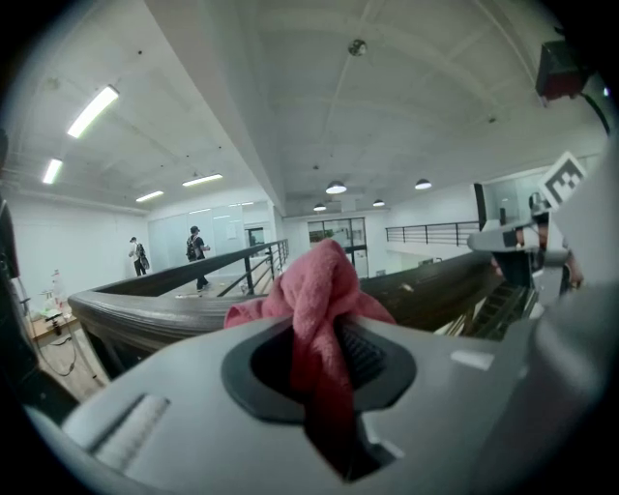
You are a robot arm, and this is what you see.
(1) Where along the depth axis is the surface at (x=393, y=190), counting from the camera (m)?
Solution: 6.54
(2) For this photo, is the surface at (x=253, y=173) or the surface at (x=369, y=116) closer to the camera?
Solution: surface at (x=253, y=173)
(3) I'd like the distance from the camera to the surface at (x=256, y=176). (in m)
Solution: 2.16
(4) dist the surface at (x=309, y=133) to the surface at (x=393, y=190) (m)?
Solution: 5.39
